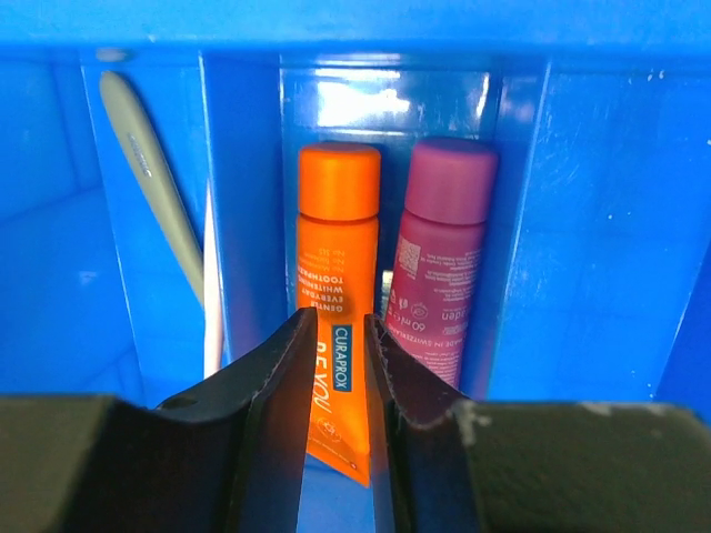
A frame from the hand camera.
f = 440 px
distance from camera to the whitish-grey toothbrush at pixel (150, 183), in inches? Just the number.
6.9
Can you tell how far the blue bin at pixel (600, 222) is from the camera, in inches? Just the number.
6.3
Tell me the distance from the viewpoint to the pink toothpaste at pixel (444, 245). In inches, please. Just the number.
5.6
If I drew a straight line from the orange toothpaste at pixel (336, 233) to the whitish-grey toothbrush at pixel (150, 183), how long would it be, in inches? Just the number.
3.3
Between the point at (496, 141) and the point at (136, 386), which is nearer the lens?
point at (496, 141)
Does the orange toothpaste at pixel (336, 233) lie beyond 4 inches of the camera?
Yes.
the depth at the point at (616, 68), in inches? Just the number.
5.4
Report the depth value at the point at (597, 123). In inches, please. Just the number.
5.8
